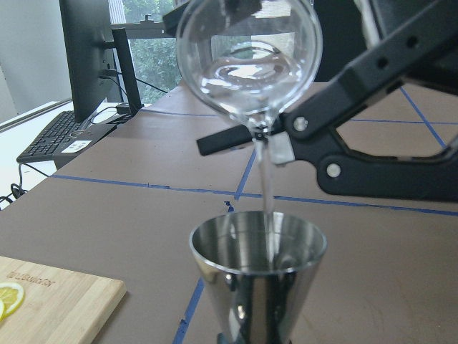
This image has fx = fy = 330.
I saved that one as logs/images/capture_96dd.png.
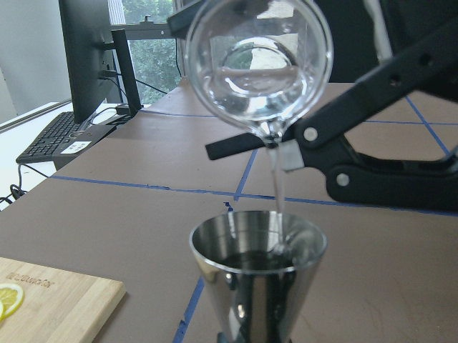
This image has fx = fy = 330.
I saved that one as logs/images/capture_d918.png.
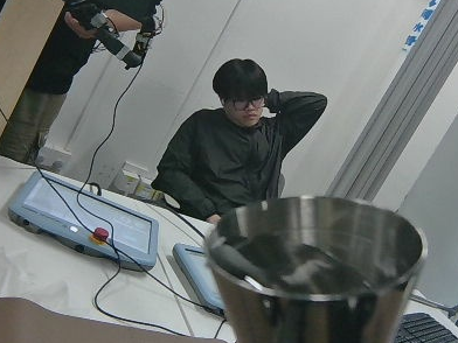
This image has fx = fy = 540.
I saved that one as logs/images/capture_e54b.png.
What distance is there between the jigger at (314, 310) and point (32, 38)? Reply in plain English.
roughly 1068 mm

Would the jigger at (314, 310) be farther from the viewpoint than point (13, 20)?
no

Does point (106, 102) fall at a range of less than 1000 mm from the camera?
no

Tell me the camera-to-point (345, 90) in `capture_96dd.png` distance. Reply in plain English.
I'd say 144 mm.

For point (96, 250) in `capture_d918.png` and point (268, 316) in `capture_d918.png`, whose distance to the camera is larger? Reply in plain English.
Probably point (96, 250) in `capture_d918.png`.

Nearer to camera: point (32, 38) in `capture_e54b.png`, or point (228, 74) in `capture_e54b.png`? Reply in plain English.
Point (32, 38) in `capture_e54b.png` is closest.

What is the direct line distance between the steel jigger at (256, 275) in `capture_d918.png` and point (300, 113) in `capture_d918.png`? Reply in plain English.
Around 79 mm, point to point.

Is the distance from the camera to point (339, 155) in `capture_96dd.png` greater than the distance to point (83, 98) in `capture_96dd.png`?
no

